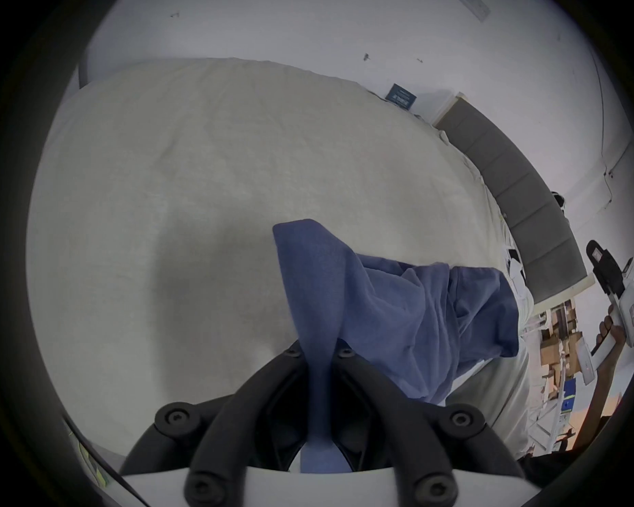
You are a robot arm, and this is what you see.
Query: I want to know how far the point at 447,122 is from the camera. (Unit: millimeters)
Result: 798 mm
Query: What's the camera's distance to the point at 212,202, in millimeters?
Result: 178 mm
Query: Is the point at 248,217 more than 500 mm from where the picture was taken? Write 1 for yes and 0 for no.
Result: 0
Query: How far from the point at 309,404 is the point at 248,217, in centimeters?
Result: 17.0 cm
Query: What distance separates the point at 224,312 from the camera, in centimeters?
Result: 14.3 cm
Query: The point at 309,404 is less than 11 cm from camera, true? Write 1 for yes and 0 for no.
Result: 1
